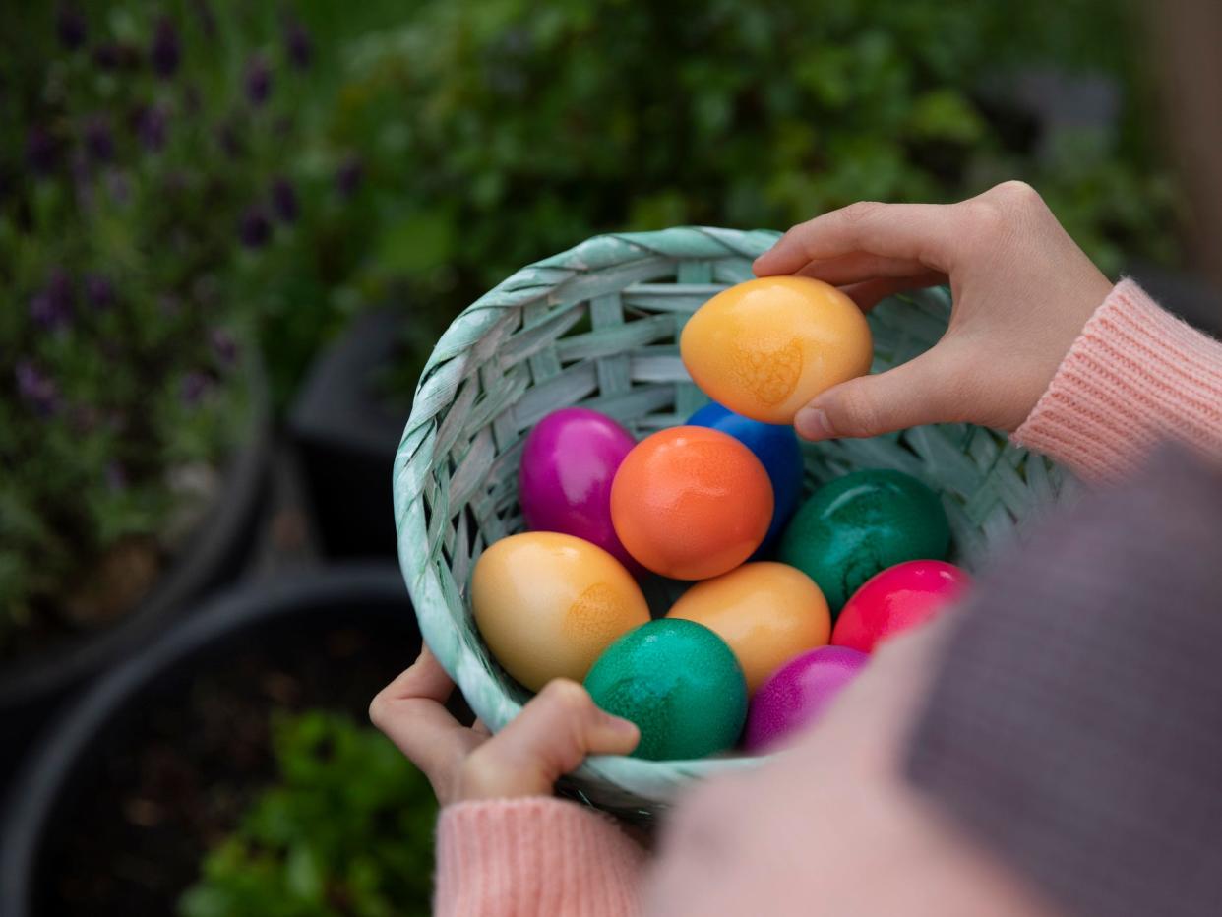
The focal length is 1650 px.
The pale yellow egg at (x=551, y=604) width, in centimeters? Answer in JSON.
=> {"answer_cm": 4.6}
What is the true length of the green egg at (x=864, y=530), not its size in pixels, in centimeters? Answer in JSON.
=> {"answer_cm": 5.7}
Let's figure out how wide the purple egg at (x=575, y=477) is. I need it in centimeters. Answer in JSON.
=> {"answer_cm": 4.5}
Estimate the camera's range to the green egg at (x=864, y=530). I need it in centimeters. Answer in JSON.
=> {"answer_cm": 53.6}
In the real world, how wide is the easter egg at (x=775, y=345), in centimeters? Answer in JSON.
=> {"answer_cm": 4.5}
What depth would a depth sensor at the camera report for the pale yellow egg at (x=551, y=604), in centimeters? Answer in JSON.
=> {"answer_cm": 49.6}
